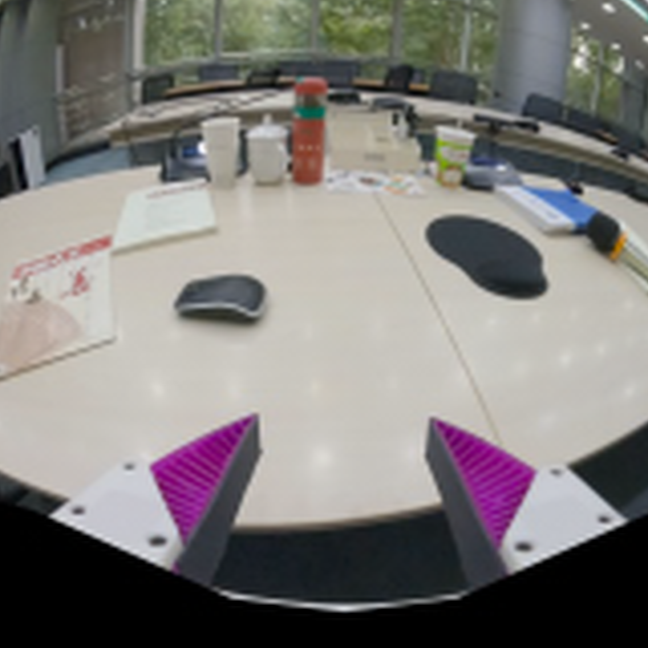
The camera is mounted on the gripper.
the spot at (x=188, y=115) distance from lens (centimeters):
151.6
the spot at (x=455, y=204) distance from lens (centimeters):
66.6
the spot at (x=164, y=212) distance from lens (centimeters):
57.0
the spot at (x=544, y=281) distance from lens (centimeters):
45.5
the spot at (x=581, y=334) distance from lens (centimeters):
38.1
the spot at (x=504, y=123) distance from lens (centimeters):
163.5
